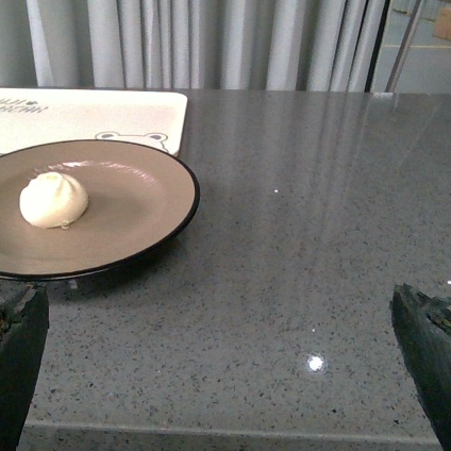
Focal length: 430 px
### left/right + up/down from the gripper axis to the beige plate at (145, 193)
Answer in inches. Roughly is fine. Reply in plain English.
Go 1 inch left and 5 inches down.

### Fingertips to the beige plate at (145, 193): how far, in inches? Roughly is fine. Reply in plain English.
My estimate: 12 inches.

